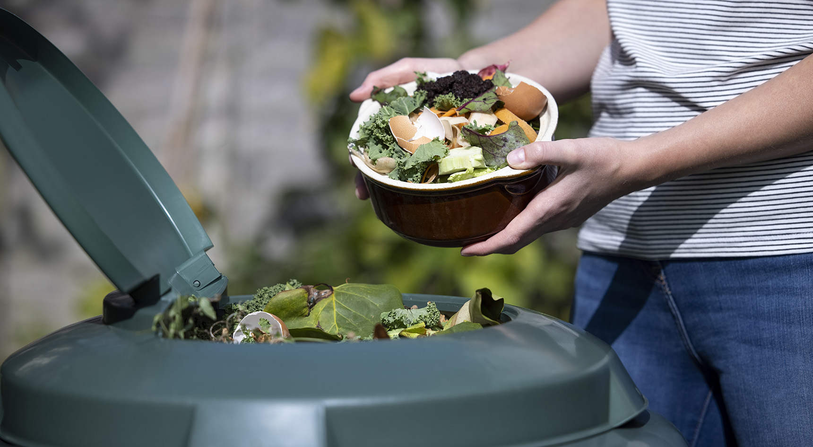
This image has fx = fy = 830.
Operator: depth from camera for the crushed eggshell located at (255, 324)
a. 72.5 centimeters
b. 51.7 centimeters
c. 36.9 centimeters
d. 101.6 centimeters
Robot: a. 72.5 centimeters
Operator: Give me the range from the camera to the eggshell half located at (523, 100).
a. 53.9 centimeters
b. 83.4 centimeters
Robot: b. 83.4 centimeters
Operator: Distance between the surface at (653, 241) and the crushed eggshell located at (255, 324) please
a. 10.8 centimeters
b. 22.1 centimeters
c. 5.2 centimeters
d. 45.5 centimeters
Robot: d. 45.5 centimeters
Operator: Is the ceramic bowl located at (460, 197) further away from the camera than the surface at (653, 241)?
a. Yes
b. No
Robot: b. No
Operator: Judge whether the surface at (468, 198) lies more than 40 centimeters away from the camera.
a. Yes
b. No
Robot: a. Yes
